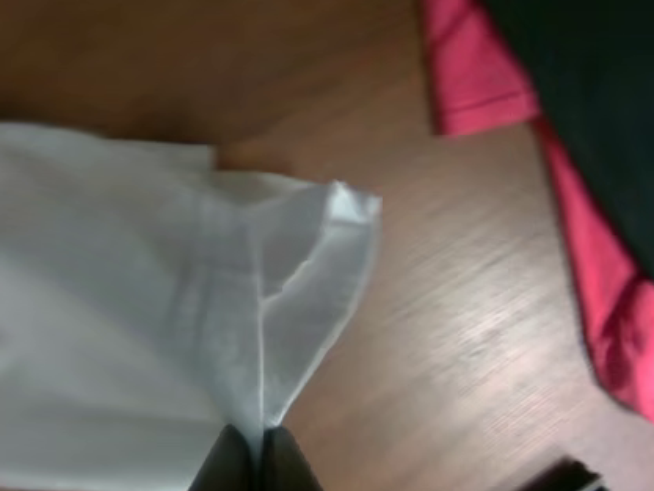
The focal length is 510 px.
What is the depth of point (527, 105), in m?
0.32
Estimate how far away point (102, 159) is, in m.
0.27
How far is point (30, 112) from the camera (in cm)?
28.3
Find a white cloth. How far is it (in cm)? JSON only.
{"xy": [54, 298], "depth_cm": 26.9}
